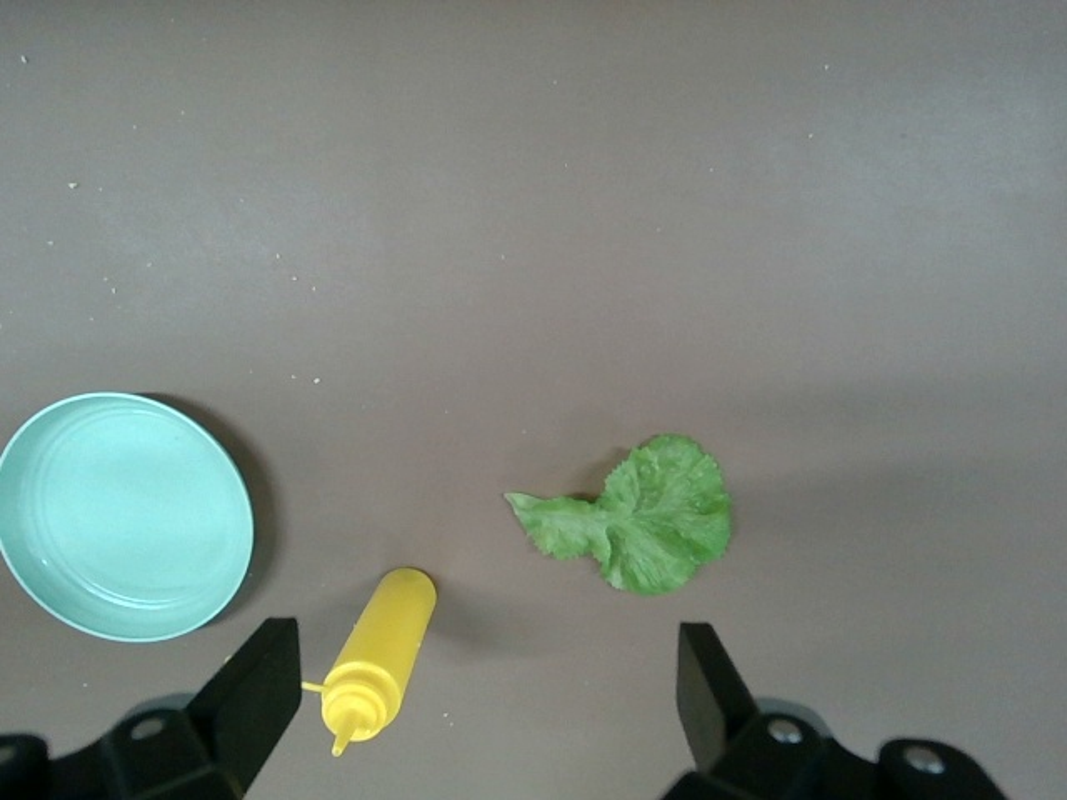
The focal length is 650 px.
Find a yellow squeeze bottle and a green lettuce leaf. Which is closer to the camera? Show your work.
Yellow squeeze bottle: at (364, 684), depth: about 37.1 cm
Green lettuce leaf: at (657, 524), depth: about 49.4 cm
Comparison: 37.1 < 49.4
Closer to the camera: yellow squeeze bottle
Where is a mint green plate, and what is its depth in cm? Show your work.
Pixel: (124, 504)
Endpoints: (126, 395), (126, 640)
Span in the image = 640 - 395 = 245 px
Actual span: about 19.6 cm
Depth = focal length * actual span / span in the image = 650 * 19.6 / 245 = 52.0 cm
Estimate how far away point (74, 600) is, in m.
0.507
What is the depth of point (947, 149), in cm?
45.3
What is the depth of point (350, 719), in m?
0.365
